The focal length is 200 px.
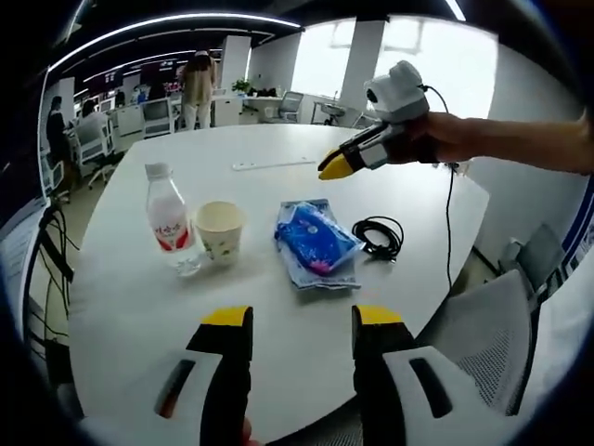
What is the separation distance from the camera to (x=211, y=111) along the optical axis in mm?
2492

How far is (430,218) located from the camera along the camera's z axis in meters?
0.509

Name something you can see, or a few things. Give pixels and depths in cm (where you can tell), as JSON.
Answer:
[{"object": "long white power strip", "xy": [274, 164], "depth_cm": 59.0}, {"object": "black coiled cable", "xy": [379, 237]}, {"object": "blue plastic-wrapped packet", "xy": [316, 242], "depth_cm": 32.2}, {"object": "round white table", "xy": [139, 307]}, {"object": "cream paper cup", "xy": [221, 229]}]

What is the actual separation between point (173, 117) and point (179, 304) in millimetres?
2735

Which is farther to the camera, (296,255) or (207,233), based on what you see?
(296,255)

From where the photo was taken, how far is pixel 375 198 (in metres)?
0.534

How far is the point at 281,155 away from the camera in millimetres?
667

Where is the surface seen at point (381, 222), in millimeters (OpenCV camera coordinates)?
(190, 1, 445)

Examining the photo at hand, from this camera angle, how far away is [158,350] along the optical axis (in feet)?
0.507

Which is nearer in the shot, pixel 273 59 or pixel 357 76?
pixel 357 76

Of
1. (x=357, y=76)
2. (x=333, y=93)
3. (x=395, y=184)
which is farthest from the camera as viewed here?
(x=333, y=93)

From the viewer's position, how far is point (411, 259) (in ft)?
1.177

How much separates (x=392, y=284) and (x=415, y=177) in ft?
2.197

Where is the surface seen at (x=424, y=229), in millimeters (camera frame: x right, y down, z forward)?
(330, 19, 459)

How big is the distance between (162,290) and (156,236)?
9.2 cm

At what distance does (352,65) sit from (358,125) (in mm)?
1338

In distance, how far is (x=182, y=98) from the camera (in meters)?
1.895

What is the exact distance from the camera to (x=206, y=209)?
26.4cm
